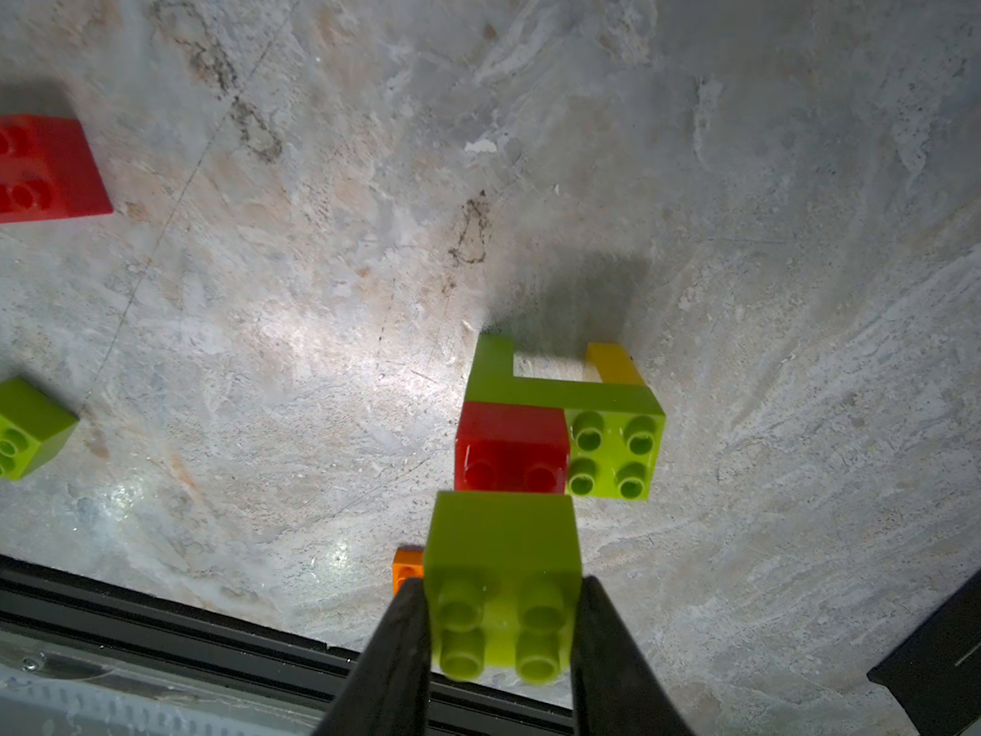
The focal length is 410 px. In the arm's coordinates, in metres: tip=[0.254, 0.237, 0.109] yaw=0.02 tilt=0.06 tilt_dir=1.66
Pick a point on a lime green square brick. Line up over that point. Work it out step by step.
Lime green square brick: pixel (504, 536)
Going straight down, the gripper lands at: (497, 599)
Error right in the image ≈ 0.001 m
Error up in the image ≈ 0.020 m
Image right, in the arm's axes = (cos(yaw), sin(yaw)) = (cos(0.02), sin(0.02)) = (1.000, 0.020)
Image up, in the arm's axes = (-sin(yaw), cos(yaw)) = (-0.020, 1.000)
Move = error right · image right + error up · image up = 0.001 · (1.000, 0.020) + 0.020 · (-0.020, 1.000) = (0.001, 0.020) m
Goal = tip + move = (0.254, 0.237) + (0.001, 0.020) = (0.255, 0.257) m
Distance to move = √(0.001² + 0.020²) = 0.02002 m
Lined up before moving (within 0.02 m)? 0.02002 ≥ 0.02, so no
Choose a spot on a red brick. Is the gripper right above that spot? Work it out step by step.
Red brick: pixel (508, 440)
Going straight down, the gripper lands at: (497, 599)
Error right in the image ≈ 0.003 m
Error up in the image ≈ 0.023 m
Image right, in the arm's axes = (cos(yaw), sin(yaw)) = (cos(0.02), sin(0.02)) = (1.000, 0.020)
Image up, in the arm's axes = (-sin(yaw), cos(yaw)) = (-0.020, 1.000)
Move = error right · image right + error up · image up = 0.003 · (1.000, 0.020) + 0.023 · (-0.020, 1.000) = (0.003, 0.023) m
Goal = tip + move = (0.254, 0.237) + (0.003, 0.023) = (0.257, 0.260) m
Distance to move = √(0.003² + 0.023²) = 0.023 m
Lined up (within 0.02 m)? 0.023 ≥ 0.02, so no
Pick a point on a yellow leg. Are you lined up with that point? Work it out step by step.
Yellow leg: pixel (611, 364)
Going straight down, the gripper lands at: (497, 599)
Error right in the image ≈ 0.044 m
Error up in the image ≈ 0.021 m
Image right, in the arm's axes = (cos(yaw), sin(yaw)) = (cos(0.02), sin(0.02)) = (1.000, 0.020)
Image up, in the arm's axes = (-sin(yaw), cos(yaw)) = (-0.020, 1.000)
Move = error right · image right + error up · image up = 0.044 · (1.000, 0.020) + 0.021 · (-0.020, 1.000) = (0.044, 0.022) m
Goal = tip + move = (0.254, 0.237) + (0.044, 0.022) = (0.298, 0.259) m
Distance to move = √(0.044² + 0.022²) = 0.049 m
Lined up (within 0.02 m)? 0.049 ≥ 0.02, so no
